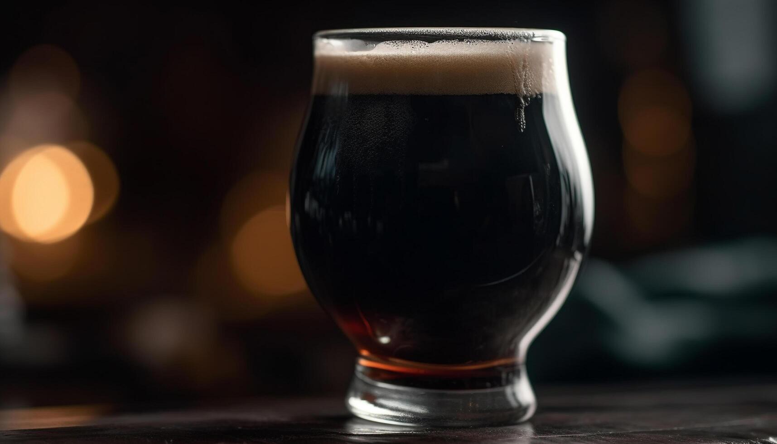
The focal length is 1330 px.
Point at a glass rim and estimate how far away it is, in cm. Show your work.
Pixel: (446, 34)
Endpoints: (313, 34), (565, 36)
Size in the image = √((565 - 313)² + (36 - 34)²) = 252 px
Actual size ≈ 7.6 cm
Depth = focal length × actual size / size in the image = 1330 × 7.6 / 252 = 40.1 cm
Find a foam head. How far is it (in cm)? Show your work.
Pixel: (434, 64)
Endpoints: (316, 64), (551, 61)
Size in the image = √((551 - 316)² + (64 - 61)²) = 235 px
Actual size ≈ 7.1 cm
Depth = focal length × actual size / size in the image = 1330 × 7.1 / 235 = 40.2 cm
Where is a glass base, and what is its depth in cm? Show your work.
Pixel: (442, 402)
Endpoints: (346, 400), (535, 402)
Size in the image = √((535 - 346)² + (402 - 400)²) = 189 px
Actual size ≈ 5.9 cm
Depth = focal length × actual size / size in the image = 1330 × 5.9 / 189 = 41.5 cm
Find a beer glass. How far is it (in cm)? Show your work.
Pixel: (442, 211)
Endpoints: (439, 28), (442, 423)
Size in the image = √((442 - 439)² + (423 - 28)²) = 395 px
Actual size ≈ 11.9 cm
Depth = focal length × actual size / size in the image = 1330 × 11.9 / 395 = 40.1 cm
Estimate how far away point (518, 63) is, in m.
0.406
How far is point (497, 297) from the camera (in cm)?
39.7
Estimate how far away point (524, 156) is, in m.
0.399
